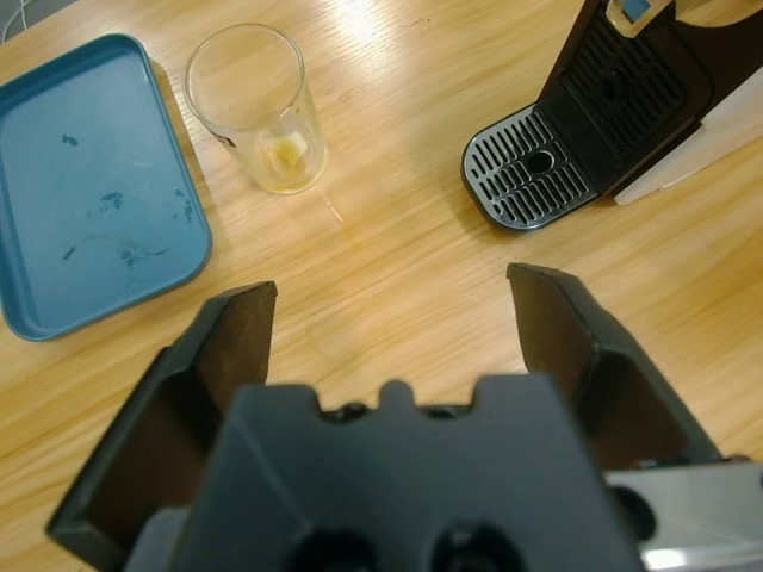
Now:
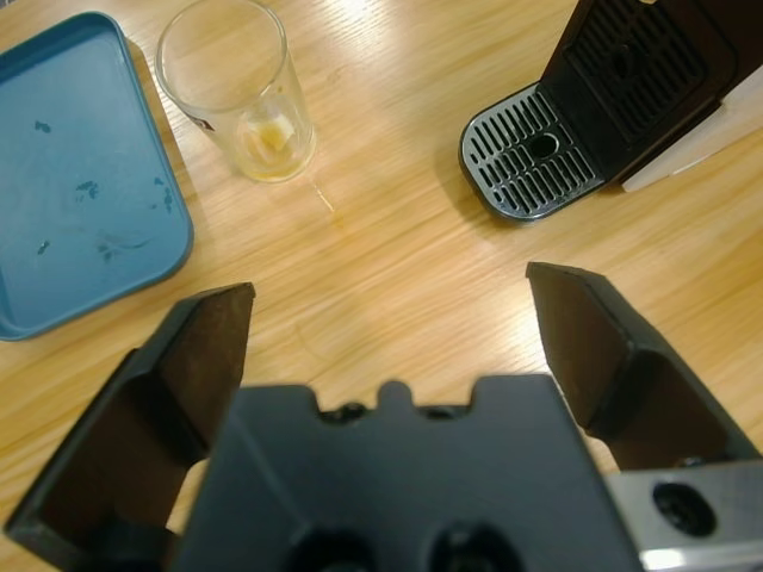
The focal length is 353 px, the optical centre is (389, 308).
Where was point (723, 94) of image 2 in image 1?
[701, 116]
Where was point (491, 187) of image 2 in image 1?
[491, 200]
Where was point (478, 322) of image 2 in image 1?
[479, 326]
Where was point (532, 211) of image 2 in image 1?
[529, 222]
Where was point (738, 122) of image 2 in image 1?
[721, 139]
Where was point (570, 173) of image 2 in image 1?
[565, 187]
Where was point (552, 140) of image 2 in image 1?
[548, 156]
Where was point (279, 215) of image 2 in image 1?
[292, 224]
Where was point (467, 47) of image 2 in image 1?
[469, 70]
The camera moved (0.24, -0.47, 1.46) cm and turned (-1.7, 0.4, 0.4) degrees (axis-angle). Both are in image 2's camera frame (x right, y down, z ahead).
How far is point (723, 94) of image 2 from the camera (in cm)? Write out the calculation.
Same point in image 1: (701, 116)
Lens distortion: too large to triangulate
Estimated depth ≈ 14.3 cm
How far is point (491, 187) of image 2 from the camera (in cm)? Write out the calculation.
Same point in image 1: (491, 200)
Lens distortion: small
Corrected for the turn = (491, 200) rotated by (1.7, -0.4, -0.4) degrees = (489, 188)
Disparity in x = 489 − 491 = -2 px, too small to triangulate
Estimated depth ≈ 23.2 cm
